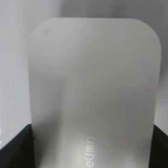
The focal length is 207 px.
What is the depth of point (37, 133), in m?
0.104
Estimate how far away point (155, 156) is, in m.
0.097
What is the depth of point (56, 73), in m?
0.097
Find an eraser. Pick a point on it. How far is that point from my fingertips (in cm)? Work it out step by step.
Where the fingertips would meet: at (90, 136), depth ≈ 12.1 cm
Eraser: at (94, 101), depth ≈ 9.9 cm
Ahead = object depth − fingertip depth = 9.9 − 12.1 = -2.2 cm
Right of the fingertips ≈ 0.2 cm
Down from the fingertips ≈ -2.1 cm
Straight-line distance = √(ahead² + right² + down²) = √((-2.2)² + 0.2² + (-2.1)²) = 3.0 cm
